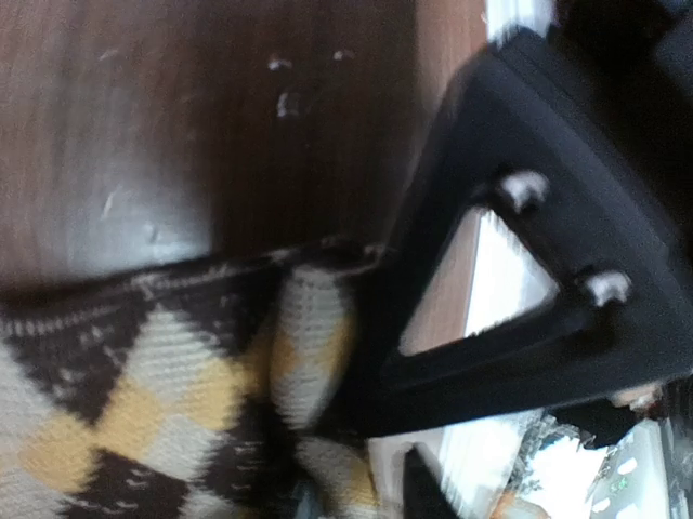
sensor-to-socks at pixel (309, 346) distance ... 6.6 centimetres.
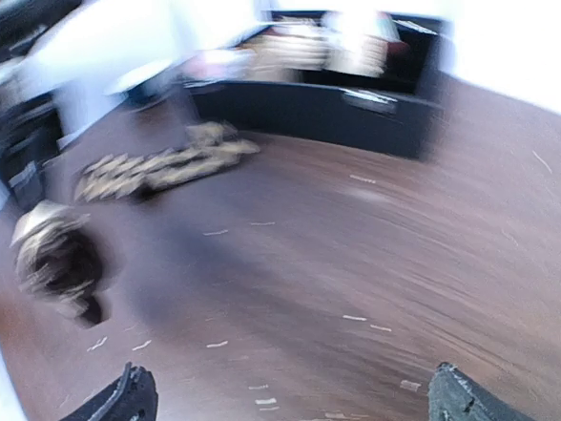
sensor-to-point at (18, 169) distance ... 15.7 centimetres.
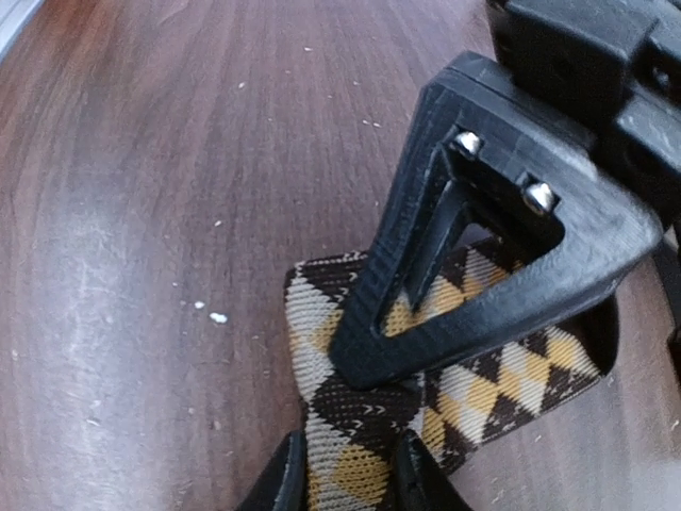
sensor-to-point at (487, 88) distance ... 7.5 centimetres.
